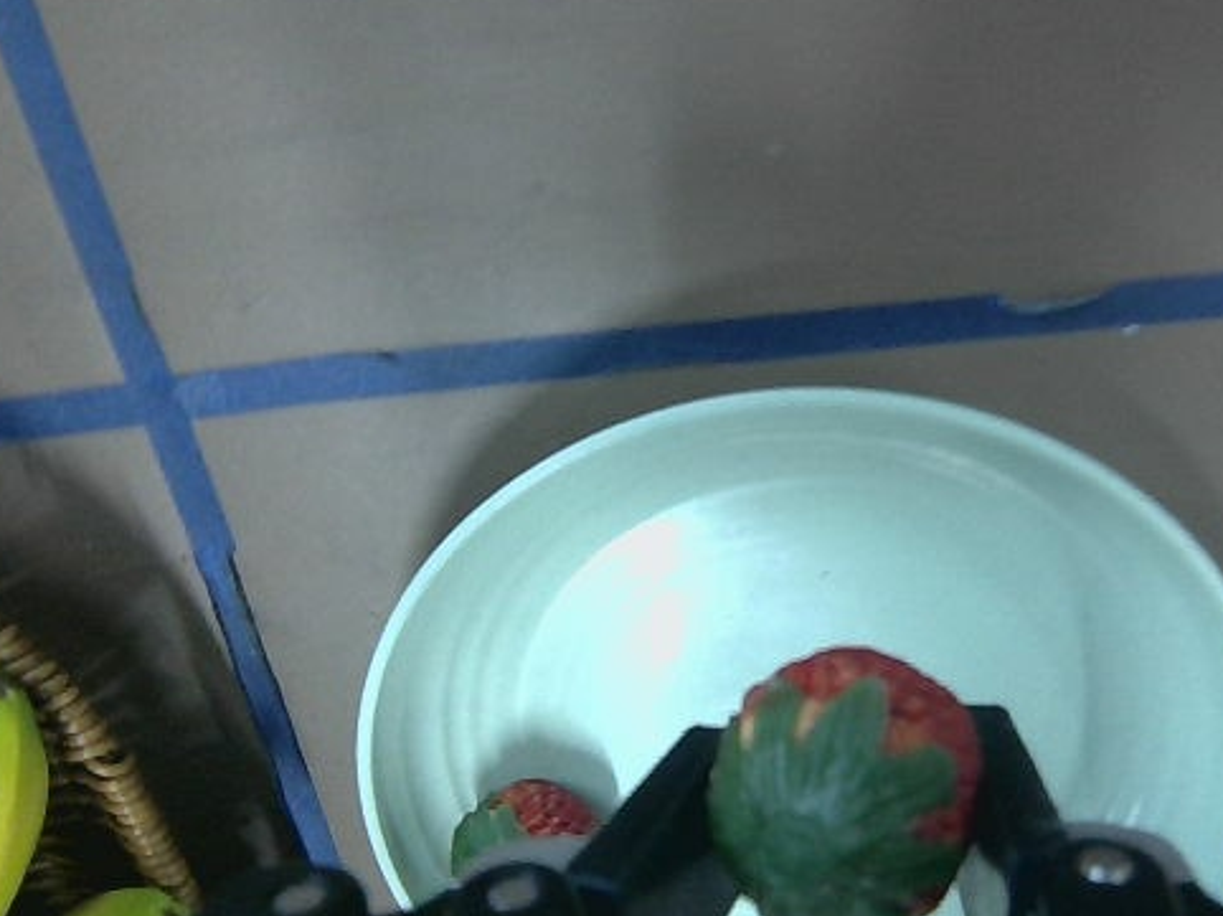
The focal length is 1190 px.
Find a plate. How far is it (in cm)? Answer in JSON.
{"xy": [714, 539], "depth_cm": 24.8}
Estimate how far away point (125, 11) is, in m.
0.213
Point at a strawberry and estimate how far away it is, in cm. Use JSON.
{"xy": [848, 757], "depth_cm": 12.6}
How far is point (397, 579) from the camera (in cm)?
26.4
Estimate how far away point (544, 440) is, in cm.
24.8
